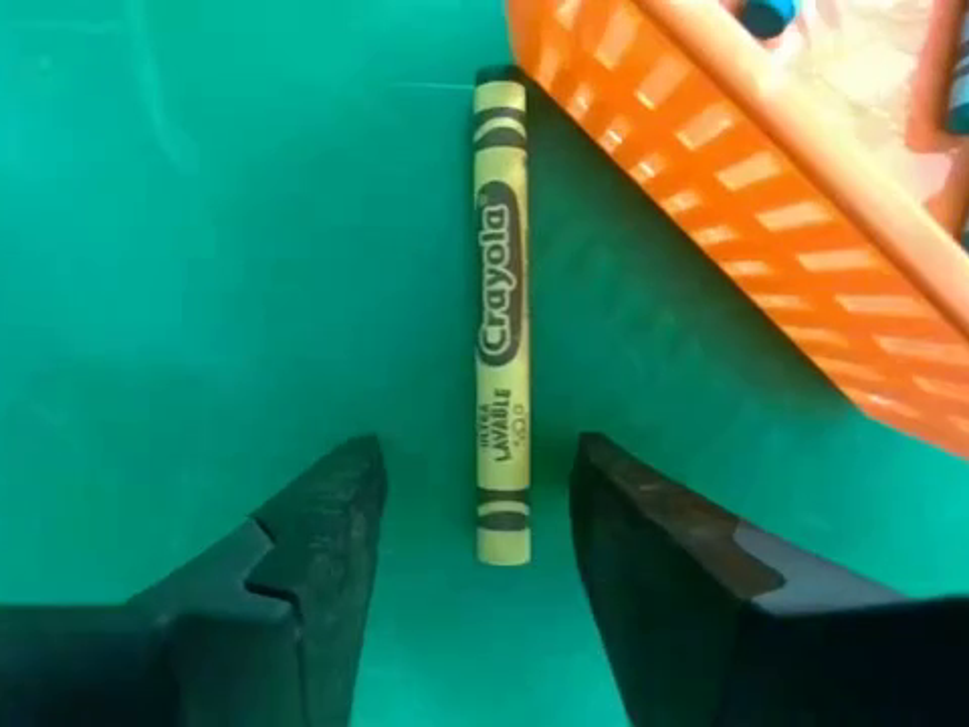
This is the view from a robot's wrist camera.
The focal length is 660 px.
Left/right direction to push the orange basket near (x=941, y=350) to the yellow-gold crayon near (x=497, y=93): left.
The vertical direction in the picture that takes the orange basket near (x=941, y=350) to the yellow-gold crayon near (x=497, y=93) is up.
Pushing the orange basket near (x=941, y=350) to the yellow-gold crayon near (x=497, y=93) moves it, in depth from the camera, farther
